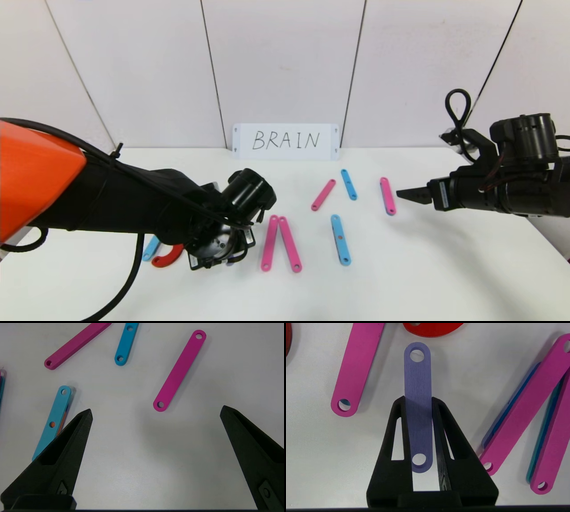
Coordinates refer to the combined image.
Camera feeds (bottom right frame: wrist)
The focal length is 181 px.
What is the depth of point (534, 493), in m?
0.18
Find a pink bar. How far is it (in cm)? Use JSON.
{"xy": [357, 361], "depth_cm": 12.9}
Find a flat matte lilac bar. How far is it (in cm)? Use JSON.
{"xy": [417, 384], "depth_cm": 12.0}
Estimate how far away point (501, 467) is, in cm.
17.0
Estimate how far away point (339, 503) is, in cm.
16.4
